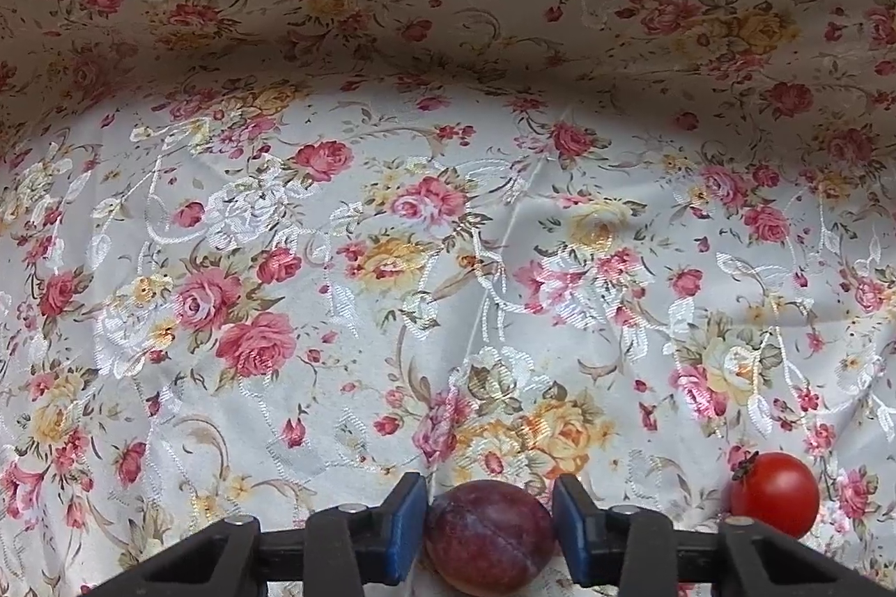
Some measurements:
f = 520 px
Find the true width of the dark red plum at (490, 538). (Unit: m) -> about 0.034 m
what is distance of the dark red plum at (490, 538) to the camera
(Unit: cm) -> about 12.8 cm
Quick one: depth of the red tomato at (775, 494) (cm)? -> about 15.6 cm
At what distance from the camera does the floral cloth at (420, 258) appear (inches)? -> about 7.6 in
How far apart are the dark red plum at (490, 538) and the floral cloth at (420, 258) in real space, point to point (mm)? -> about 109 mm
